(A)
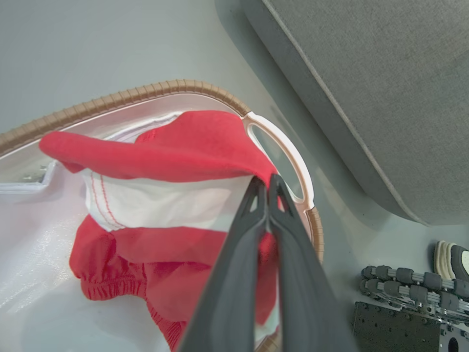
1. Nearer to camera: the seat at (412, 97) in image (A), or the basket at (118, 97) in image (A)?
The basket.
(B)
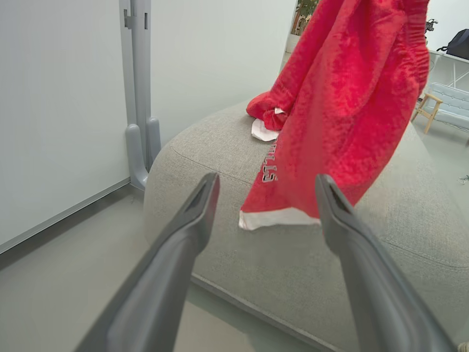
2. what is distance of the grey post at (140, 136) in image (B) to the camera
About 66.0 centimeters.
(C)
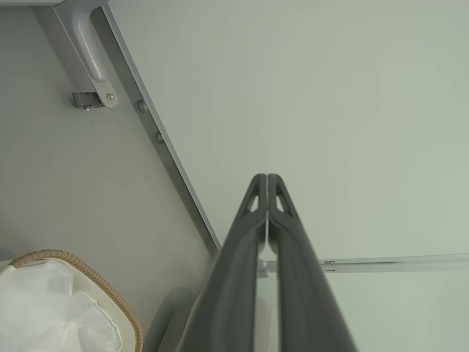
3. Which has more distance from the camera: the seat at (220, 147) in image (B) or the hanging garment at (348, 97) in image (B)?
The seat.
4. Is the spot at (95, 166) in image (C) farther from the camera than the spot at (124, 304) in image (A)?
Yes.
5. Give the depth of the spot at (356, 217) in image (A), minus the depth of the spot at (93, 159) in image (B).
-12.7 centimeters.
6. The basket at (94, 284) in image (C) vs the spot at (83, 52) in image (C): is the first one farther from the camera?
No.
